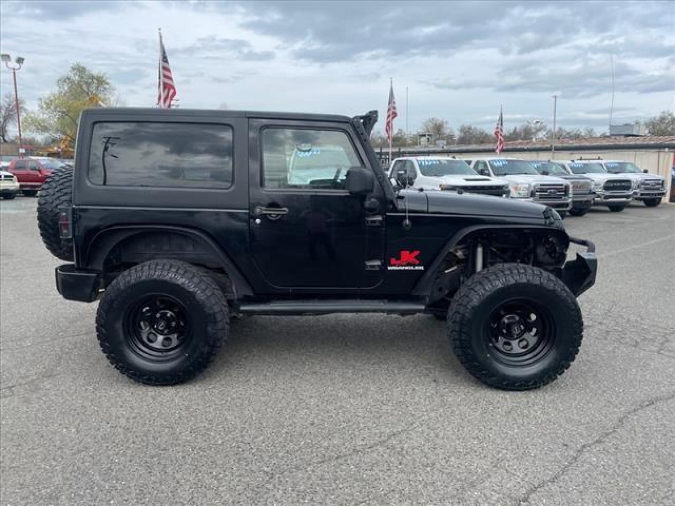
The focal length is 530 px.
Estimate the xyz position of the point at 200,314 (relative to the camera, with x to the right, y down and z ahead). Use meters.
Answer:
(-0.98, 0.44, 3.83)

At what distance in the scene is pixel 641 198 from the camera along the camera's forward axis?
19.5 meters

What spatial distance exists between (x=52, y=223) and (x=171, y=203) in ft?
3.33

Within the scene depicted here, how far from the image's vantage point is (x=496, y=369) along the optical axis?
151 inches

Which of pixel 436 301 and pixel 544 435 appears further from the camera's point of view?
pixel 436 301

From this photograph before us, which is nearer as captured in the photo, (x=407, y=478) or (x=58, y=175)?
(x=407, y=478)

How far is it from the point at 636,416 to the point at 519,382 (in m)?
0.74

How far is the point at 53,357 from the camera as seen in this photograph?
4523mm

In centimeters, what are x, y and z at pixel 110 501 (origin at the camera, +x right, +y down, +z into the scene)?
(-111, 122, 261)

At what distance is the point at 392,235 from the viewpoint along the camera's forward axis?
3988 mm

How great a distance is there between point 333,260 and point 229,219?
82 cm

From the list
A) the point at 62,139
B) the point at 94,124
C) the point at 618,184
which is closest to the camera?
the point at 94,124

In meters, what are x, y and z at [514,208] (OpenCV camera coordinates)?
(1.35, -0.34, 4.07)

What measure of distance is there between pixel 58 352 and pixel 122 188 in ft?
5.82

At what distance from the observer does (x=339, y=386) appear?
3.96 m

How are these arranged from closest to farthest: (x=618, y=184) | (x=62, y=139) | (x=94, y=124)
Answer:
(x=94, y=124), (x=618, y=184), (x=62, y=139)

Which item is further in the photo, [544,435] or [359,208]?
[359,208]

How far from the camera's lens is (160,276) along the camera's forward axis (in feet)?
12.5

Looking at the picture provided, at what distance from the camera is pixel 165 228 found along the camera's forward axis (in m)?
3.92

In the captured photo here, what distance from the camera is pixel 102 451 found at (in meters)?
3.06

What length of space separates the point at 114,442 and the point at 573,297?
321 centimetres

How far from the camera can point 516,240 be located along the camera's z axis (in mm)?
4348

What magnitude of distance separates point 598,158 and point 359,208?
27.2 meters
